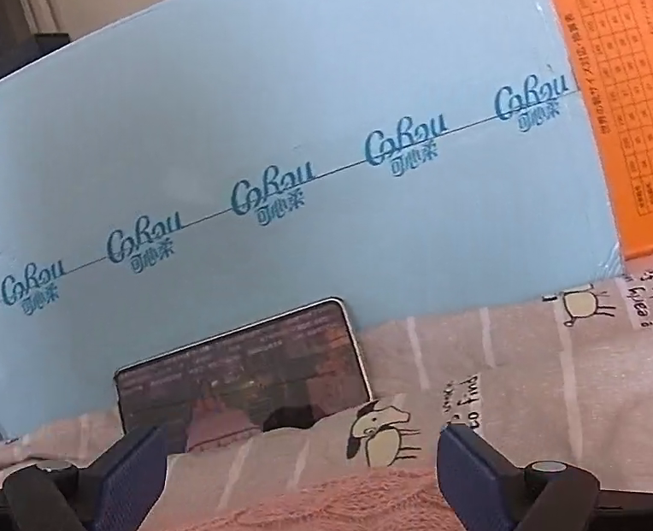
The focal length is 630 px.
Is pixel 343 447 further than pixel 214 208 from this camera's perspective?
No

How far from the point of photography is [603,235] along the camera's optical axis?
40.7 cm

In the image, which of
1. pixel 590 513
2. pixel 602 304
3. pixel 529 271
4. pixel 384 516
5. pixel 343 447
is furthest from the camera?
pixel 529 271

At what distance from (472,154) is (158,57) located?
0.674ft

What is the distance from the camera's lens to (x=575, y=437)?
0.810ft

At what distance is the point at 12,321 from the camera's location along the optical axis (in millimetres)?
408

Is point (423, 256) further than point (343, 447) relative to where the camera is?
Yes

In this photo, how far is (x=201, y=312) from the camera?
0.407 metres

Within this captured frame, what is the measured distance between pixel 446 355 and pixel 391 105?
6.14 inches

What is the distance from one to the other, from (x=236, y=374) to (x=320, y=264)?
8.7cm

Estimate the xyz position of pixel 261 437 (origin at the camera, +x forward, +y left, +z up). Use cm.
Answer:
(35.1, 3.6, -9.7)

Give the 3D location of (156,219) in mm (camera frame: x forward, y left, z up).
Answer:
(395, 107, 30)

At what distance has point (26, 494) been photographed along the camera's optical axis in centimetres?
8.1

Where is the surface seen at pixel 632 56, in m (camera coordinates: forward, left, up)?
(0.414, -0.225, 0.154)

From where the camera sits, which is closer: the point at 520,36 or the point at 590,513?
the point at 590,513

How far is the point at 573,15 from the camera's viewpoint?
16.46 inches

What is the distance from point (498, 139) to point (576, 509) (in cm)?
33.9

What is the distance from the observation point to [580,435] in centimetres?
24.7

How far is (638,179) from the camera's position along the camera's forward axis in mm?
440

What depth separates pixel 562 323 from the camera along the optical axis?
1.191 feet

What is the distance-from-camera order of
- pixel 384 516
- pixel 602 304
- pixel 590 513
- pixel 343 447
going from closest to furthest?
1. pixel 590 513
2. pixel 384 516
3. pixel 343 447
4. pixel 602 304

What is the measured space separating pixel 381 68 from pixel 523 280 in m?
0.164

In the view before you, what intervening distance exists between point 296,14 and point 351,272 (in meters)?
0.165
